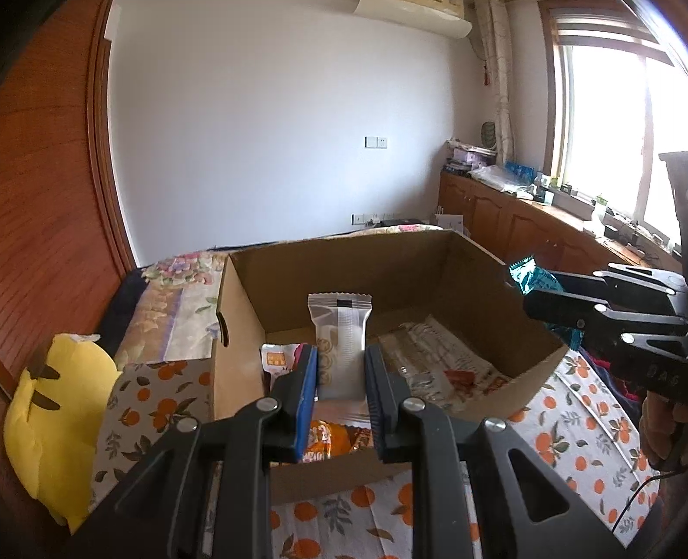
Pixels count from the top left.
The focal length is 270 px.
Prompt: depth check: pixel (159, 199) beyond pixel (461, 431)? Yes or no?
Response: yes

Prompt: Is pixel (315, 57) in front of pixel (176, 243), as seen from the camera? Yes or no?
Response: yes

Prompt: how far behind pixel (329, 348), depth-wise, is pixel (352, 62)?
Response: approx. 1.28 metres

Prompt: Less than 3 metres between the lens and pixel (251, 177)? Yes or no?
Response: yes

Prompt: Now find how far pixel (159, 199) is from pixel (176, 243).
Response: approx. 0.38 metres

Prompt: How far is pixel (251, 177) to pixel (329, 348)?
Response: approx. 1.84 metres

